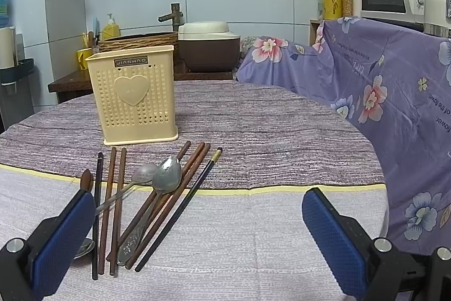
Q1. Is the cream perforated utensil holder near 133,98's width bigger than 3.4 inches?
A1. yes

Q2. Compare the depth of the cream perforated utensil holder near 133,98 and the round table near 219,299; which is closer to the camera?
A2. round table

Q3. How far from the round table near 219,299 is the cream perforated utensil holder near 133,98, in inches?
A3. 12.7

